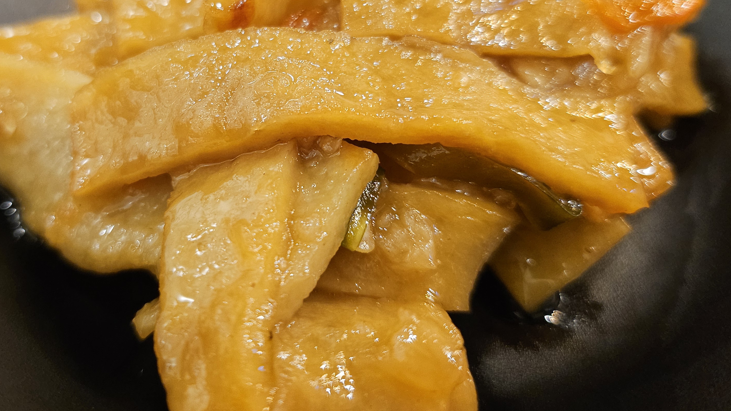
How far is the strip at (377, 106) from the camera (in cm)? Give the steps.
Edges: (72, 113), (639, 127)
True size ~ 8.5 cm
Size in the image = sqrt((639 - 72)**2 + (127 - 113)**2) = 567 px
Focal length ~ 720 px
Distance from the camera = focal length * true size / size in the image = 720 * 8.5 / 567 = 10.8 cm
